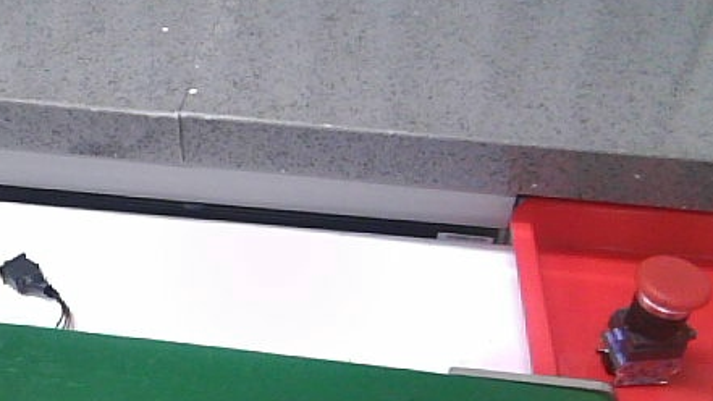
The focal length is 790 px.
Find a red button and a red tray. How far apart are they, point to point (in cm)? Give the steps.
Red button: at (673, 287), depth ≈ 42.4 cm
Red tray: at (579, 249), depth ≈ 54.2 cm
Gap in the image plane ≈ 2.1 cm
Depth gap = 54.2 − 42.4 = 11.8 cm
Distance = √(gap in the image plane² + depth gap²) = √(2.1² + 11.8²) = 12.0 cm
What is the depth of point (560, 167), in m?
0.492
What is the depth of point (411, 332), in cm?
50.3
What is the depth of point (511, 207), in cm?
53.5
